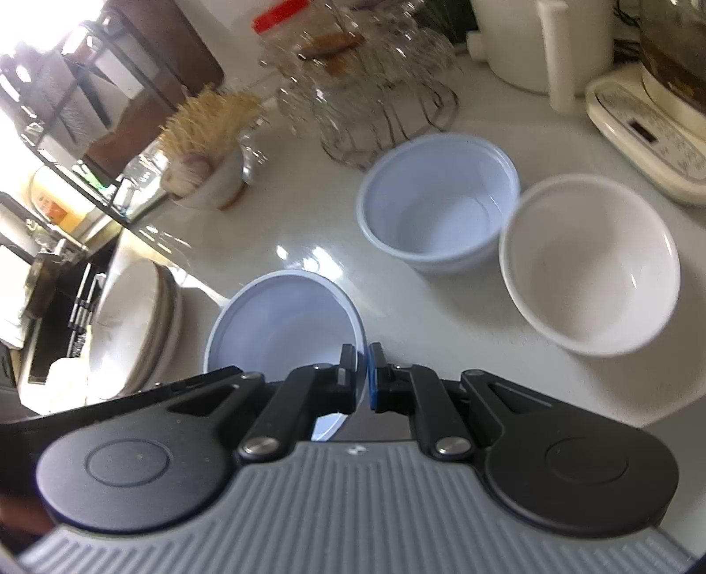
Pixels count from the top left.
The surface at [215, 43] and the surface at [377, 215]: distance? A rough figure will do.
47 centimeters.

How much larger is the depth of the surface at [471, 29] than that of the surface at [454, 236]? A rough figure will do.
10 centimeters.

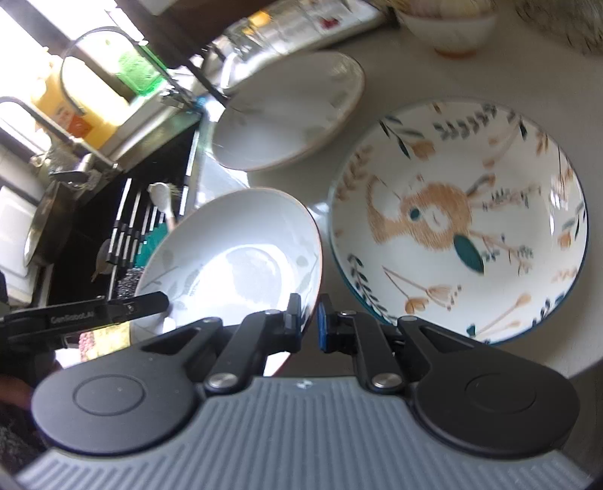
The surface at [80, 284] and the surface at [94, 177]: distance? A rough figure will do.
36 centimeters.

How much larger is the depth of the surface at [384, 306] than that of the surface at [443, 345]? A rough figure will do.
9 centimeters.

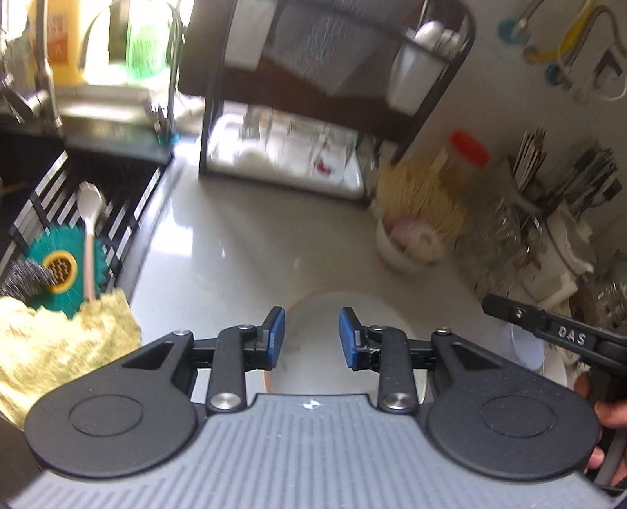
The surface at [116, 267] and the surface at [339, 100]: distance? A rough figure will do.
39 centimeters.

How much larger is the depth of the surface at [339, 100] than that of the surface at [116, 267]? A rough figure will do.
8 centimeters.

